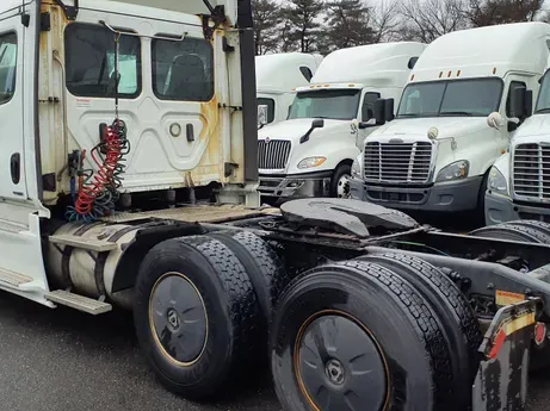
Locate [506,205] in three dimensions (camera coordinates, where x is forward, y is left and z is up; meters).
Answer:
(7.70, -2.88, 0.00)

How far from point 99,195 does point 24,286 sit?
3.01 ft

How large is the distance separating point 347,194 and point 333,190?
29cm

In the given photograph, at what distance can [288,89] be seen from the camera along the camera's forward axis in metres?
14.8

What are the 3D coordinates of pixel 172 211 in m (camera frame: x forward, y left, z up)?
(5.67, 0.93, -0.05)

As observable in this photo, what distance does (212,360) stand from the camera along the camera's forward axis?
3695mm

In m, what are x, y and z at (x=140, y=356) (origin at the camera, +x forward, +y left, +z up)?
(4.74, 1.00, -1.13)

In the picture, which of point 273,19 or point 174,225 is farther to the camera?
point 273,19

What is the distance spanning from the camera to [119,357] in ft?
15.5

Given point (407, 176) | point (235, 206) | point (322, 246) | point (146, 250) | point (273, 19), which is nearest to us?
point (322, 246)

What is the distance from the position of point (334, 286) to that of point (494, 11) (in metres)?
44.2

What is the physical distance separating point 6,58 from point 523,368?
4.70 m

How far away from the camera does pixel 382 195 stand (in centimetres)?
988

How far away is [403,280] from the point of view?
9.89ft

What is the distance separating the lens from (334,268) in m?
3.15

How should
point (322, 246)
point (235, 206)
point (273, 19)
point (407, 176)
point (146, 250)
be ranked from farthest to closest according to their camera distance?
point (273, 19) → point (407, 176) → point (235, 206) → point (146, 250) → point (322, 246)

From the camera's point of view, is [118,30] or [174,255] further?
[118,30]

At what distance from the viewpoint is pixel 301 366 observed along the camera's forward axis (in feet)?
10.7

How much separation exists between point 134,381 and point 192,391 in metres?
0.64

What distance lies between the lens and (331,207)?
13.7ft

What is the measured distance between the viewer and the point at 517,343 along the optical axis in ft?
8.81

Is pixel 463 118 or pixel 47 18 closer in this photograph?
pixel 47 18

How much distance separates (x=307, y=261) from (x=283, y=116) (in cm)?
1093
